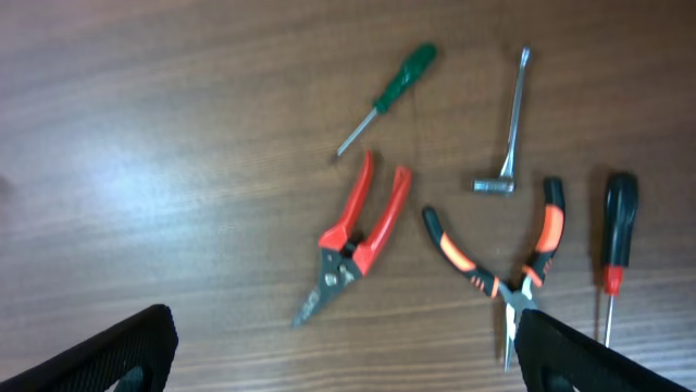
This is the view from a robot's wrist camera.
(1) After trading the spots of the green screwdriver at column 417, row 63 and the red-black screwdriver at column 622, row 184, which way would the red-black screwdriver at column 622, row 184 have moved in the picture, left or right?
Solution: left
(2) If someone named the wrong side of the red-black screwdriver at column 622, row 184 for the green screwdriver at column 417, row 63 from the camera's view, which side would the error say: left or right?
Solution: right
